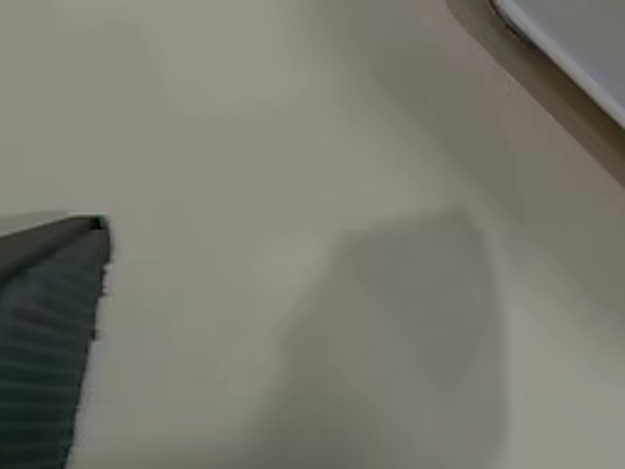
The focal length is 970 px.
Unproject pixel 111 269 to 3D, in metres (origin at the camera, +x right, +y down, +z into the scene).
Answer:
(-0.021, 0.004, 0.104)

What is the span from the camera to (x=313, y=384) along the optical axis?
109 millimetres

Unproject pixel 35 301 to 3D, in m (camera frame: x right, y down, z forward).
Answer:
(-0.022, 0.005, 0.080)

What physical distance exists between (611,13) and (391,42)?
0.098 feet

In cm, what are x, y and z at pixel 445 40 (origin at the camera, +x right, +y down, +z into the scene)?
(1.9, -2.8, 13.6)

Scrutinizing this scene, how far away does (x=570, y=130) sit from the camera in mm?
140

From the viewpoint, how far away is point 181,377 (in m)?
0.103

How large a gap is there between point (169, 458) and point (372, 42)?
0.203 ft

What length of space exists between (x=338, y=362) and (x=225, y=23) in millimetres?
45

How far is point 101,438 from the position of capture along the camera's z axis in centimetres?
9.8

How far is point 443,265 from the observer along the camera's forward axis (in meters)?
0.122

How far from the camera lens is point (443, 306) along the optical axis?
120mm

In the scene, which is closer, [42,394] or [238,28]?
[42,394]

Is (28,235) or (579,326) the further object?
(579,326)

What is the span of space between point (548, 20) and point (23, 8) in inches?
2.71

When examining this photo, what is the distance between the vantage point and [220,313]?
0.107 meters

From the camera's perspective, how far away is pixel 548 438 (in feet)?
0.389

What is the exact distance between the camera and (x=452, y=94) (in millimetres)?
133

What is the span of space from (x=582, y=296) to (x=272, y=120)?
1.90 inches

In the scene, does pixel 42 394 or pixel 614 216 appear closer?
pixel 42 394

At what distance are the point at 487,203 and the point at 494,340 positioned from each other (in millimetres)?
19
